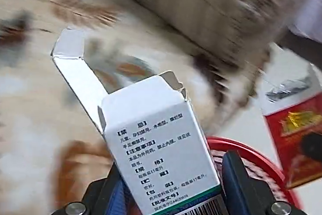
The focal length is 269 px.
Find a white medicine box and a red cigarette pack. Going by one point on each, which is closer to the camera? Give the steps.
White medicine box: at (161, 147), depth ≈ 9.6 cm
Red cigarette pack: at (303, 120), depth ≈ 18.2 cm
Compare the depths: 9.6 < 18.2
Closer: white medicine box
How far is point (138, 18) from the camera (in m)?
0.55
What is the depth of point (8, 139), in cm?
24.4
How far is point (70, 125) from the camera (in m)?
0.29
